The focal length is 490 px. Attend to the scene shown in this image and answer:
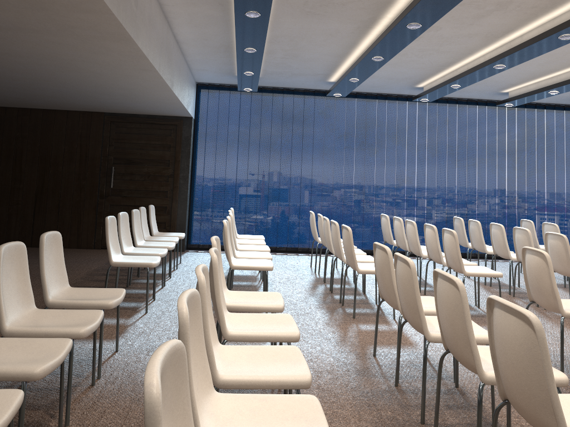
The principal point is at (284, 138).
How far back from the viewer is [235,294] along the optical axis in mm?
3660

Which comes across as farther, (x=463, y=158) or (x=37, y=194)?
(x=463, y=158)

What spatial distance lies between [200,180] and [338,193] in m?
2.64

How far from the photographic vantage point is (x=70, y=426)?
8.35ft

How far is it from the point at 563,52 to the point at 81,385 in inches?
254

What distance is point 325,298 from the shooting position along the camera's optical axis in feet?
18.6

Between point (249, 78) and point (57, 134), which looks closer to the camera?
point (249, 78)

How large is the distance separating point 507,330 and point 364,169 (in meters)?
7.62

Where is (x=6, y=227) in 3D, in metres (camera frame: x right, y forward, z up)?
(-4.88, 8.55, -1.56)

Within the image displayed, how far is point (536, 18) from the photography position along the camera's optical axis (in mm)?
5138

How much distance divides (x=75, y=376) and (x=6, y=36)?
2.82 m

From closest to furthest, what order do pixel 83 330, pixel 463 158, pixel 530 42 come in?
pixel 83 330
pixel 530 42
pixel 463 158

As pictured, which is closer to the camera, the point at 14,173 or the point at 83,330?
the point at 83,330

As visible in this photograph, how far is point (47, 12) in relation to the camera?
3.51 metres

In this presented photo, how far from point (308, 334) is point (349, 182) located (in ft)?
17.4

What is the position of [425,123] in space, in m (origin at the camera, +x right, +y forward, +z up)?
(2.78, 9.66, 0.30)

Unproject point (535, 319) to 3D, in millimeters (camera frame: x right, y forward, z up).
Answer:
(879, 1709, -638)

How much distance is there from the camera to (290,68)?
25.6ft

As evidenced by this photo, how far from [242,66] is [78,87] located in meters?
2.21

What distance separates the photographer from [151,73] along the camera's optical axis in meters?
5.42

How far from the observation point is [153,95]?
6879 mm

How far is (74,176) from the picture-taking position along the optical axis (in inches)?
343

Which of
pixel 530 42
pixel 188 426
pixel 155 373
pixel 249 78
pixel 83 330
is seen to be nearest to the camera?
pixel 155 373
